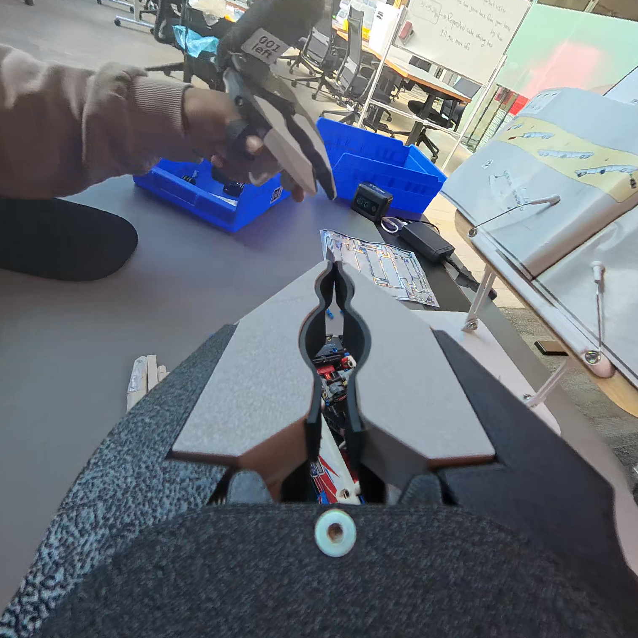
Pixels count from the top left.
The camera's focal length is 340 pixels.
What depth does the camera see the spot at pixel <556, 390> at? 0.507 m
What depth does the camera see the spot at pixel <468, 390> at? 0.076 m
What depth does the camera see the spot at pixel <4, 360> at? 0.314 m
